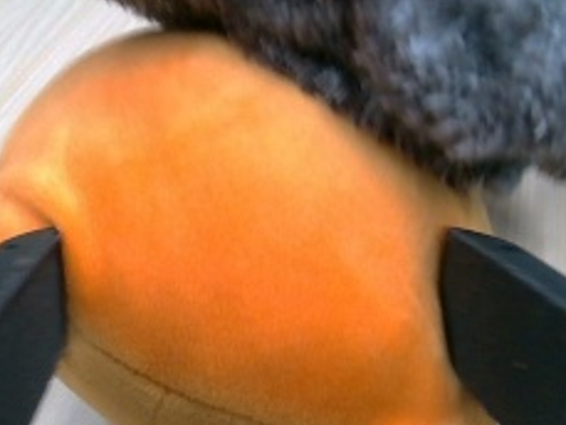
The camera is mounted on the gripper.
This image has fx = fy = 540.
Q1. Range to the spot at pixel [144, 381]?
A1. I'd estimate 3.5 inches.

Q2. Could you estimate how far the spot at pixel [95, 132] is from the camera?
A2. 3.5 inches.

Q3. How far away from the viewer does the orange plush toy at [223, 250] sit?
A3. Roughly 3.3 inches.

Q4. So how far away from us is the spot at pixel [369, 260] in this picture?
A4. 3.4 inches.

